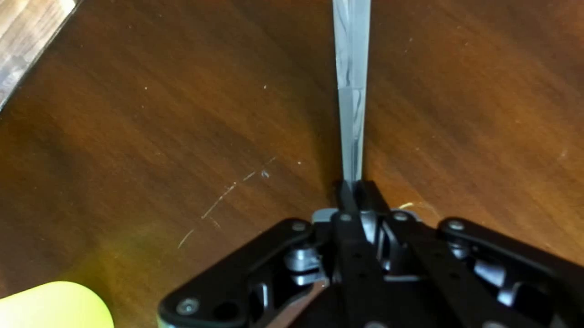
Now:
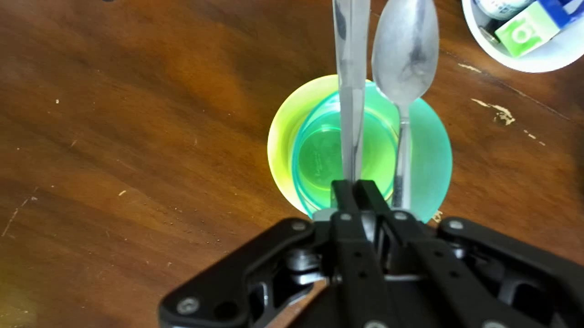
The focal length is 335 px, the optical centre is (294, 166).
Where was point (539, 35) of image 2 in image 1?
out of view
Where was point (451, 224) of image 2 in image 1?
on the gripper
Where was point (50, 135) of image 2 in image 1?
[321, 75]
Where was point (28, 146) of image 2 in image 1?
[280, 85]
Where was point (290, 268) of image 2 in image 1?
on the gripper
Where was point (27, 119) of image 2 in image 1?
[291, 39]
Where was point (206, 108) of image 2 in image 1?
out of view
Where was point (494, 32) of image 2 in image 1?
out of view
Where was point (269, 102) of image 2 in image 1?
out of view
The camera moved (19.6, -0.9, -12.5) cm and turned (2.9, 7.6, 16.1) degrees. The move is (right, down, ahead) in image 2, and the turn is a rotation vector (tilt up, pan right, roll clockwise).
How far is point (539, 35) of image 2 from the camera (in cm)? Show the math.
Same point in image 1: out of view, so can't triangulate
Estimated depth ≈ 27.9 cm
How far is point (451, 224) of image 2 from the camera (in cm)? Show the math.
Same point in image 1: it moves with the camera, so can't triangulate
Estimated depth ≈ 12.1 cm
